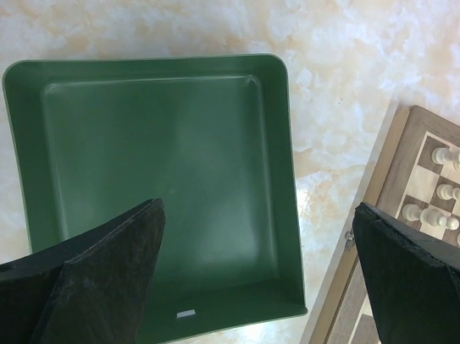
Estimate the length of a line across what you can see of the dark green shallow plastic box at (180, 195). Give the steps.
True size ~ 18.3 cm
Edges: (26, 209), (294, 186)
Size in pixels = sqrt((294 - 26)**2 + (209 - 186)**2) = 269 px
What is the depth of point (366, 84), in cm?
32.6
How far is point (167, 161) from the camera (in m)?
0.280
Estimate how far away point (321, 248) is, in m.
0.326
